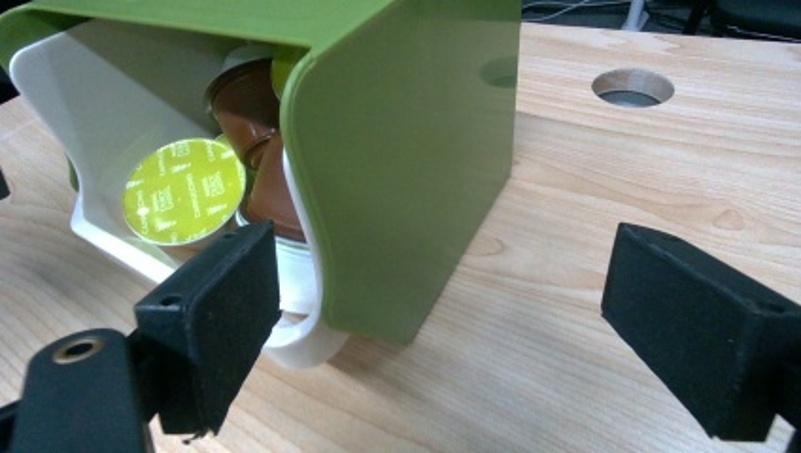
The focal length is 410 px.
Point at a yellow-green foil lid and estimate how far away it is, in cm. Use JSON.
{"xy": [184, 187], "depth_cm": 17.4}
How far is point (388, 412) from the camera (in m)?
0.156
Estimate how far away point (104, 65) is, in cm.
15.8
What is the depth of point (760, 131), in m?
0.227
